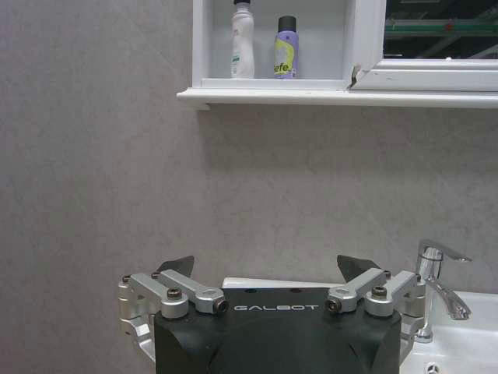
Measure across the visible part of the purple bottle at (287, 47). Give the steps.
True span ~ 4.2 cm
Opposite edges: (275, 47), (298, 47)
Span in the image = 298 - 275 = 23 px
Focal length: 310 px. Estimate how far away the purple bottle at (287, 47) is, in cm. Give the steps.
Depth = focal length * true span / span in the image = 310 * 4.2 / 23 = 56.6 cm
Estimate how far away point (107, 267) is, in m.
0.699
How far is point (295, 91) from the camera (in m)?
0.502
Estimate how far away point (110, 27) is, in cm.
63.2
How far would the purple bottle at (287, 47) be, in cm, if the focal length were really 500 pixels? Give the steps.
Depth = focal length * true span / span in the image = 500 * 4.2 / 23 = 91.3 cm
